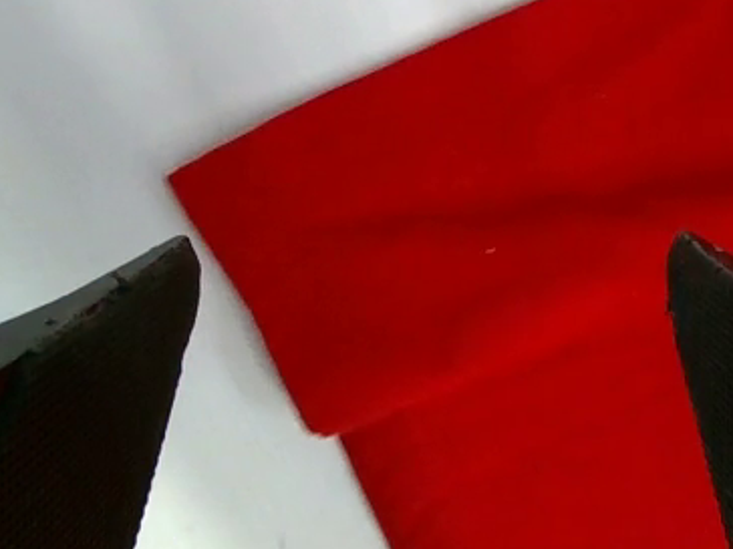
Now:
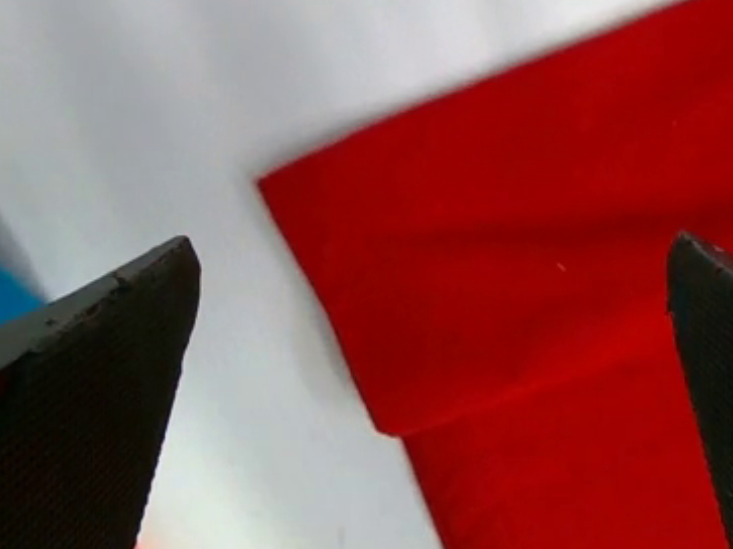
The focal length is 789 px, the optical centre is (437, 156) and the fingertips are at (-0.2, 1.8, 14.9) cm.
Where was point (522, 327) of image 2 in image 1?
[457, 314]
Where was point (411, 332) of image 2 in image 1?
[341, 327]
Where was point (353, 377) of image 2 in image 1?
[282, 377]
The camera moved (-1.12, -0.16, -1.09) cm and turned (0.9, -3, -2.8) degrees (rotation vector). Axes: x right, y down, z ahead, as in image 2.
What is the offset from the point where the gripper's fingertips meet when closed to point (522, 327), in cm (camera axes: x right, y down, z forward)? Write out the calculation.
In image 1: (457, 314)
Lens distortion: small
Corrected for the turn = (457, 314) rotated by (-0.9, 3, 2.8) degrees = (490, 329)
Disparity in x = 490 - 522 = -32 px
Pixels from centre = 490 - 437 = 53 px
Depth = (focal length · move right - pixels from centre · move ahead) / disparity = (789 · (-1.12) - 53 · (-1.09)) / (-32) = (-883.68 - (-57.77)) / (-32) = -825.91 / (-32) = 25.8 cm
Right of the camera = (x - centre x) · depth / focal length = (522 - 437) · 25.8 / 789 = 2.8 cm
Down from the camera = (y - centre y) · depth / focal length = (327 - 156) · 25.8 / 789 = 5.6 cm
From the fingertips = (right, down, depth) - fingertips = (2.8, 5.6, 25.8) - (-0.2, 1.8, 14.9) = (3.0, 3.8, 10.9) cm
Would the fingertips close on that exact spot? no
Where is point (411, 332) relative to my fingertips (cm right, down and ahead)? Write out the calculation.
In image 1: (341, 327)
Lens distortion: small
Corrected for the turn = (341, 327) rotated by (-0.9, 3, 2.8) degrees = (374, 335)
Disparity in x = 374 - 411 = -37 px
Pixels from centre = 374 - 437 = -63 px
Depth = (focal length · move right - pixels from centre · move ahead) / disparity = (789 · (-1.12) - (-63) · (-1.09)) / (-37) = (-883.68 - 68.67) / (-37) = -952.35 / (-37) = 25.7 cm
Right of the camera = (x - centre x) · depth / focal length = (411 - 437) · 25.7 / 789 = -0.8 cm
Down from the camera = (y - centre y) · depth / focal length = (332 - 156) · 25.7 / 789 = 5.7 cm
From the fingertips = (right, down, depth) - fingertips = (-0.8, 5.7, 25.7) - (-0.2, 1.8, 14.9) = (-0.6, 3.9, 10.8) cm
Would the fingertips close on that exact spot? no
